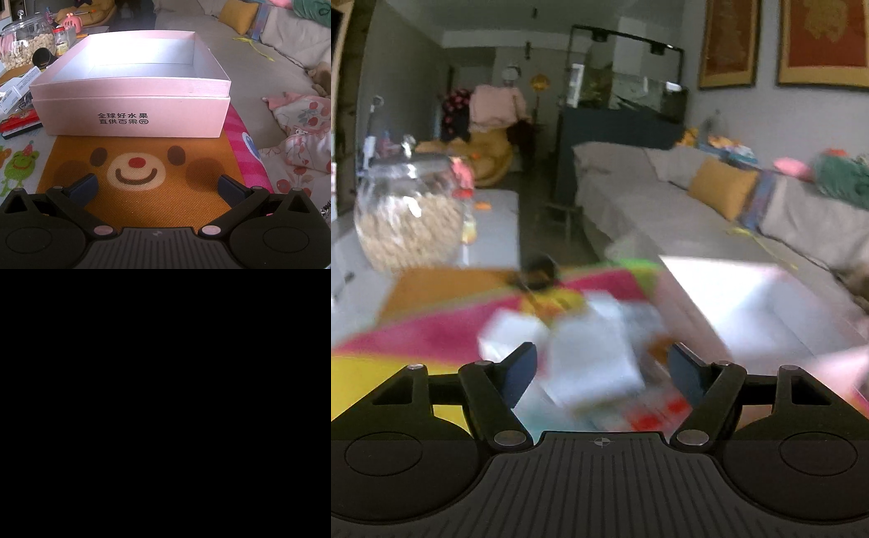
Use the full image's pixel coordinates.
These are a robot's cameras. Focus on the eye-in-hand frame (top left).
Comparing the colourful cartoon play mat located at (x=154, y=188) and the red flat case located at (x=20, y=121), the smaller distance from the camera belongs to the colourful cartoon play mat.
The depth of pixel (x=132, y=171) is 161 mm.
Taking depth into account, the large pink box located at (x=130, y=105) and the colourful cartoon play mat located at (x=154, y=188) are 77 mm apart.
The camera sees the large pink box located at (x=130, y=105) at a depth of 163 mm.
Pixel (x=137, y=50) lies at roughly 304 mm from the camera.
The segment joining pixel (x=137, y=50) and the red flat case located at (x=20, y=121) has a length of 229 mm.
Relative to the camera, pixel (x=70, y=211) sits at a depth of 63 mm.
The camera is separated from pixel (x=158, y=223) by 128 mm.
